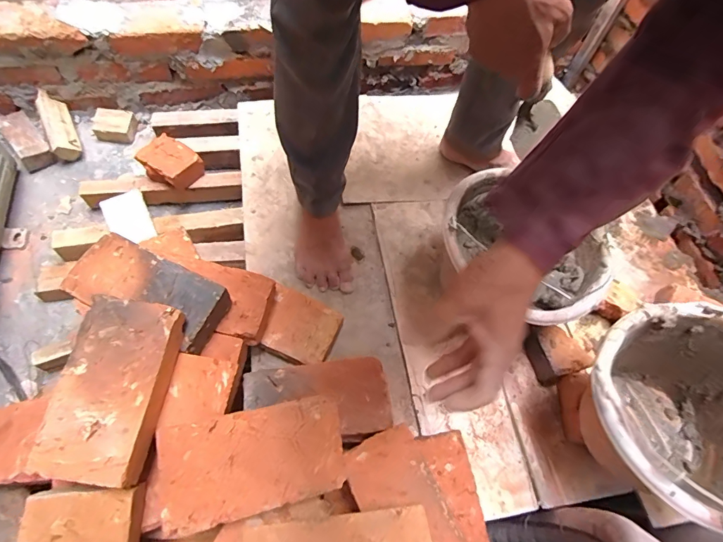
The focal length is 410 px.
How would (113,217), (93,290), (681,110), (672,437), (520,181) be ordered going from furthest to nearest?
(113,217)
(672,437)
(93,290)
(520,181)
(681,110)

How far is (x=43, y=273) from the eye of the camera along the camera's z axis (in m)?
0.685

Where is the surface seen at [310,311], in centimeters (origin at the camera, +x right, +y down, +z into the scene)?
(-8.2, 6.4, 64.5)

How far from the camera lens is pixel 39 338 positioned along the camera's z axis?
25.98 inches

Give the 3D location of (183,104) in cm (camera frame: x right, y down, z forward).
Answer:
(-41.7, -38.8, 93.8)

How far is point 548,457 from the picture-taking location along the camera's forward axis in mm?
625

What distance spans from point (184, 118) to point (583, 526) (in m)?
0.982

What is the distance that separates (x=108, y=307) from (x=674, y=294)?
32.19 inches

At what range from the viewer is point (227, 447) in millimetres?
418

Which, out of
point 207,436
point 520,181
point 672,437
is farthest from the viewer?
point 672,437

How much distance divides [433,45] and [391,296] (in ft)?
2.025

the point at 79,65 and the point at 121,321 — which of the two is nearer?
the point at 121,321

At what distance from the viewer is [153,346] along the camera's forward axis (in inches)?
17.47

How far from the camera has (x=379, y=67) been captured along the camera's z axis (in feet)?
3.175

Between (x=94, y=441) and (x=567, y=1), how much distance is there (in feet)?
2.051

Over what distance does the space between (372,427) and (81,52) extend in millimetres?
881

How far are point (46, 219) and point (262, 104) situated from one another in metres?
0.497

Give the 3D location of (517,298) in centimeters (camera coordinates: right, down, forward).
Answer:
(11.9, 2.1, 32.1)

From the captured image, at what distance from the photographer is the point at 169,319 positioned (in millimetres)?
455

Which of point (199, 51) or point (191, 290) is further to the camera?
point (199, 51)

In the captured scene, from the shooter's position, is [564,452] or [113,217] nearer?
[564,452]

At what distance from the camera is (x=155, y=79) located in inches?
34.16

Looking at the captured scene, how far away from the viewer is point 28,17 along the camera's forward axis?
73.7 centimetres
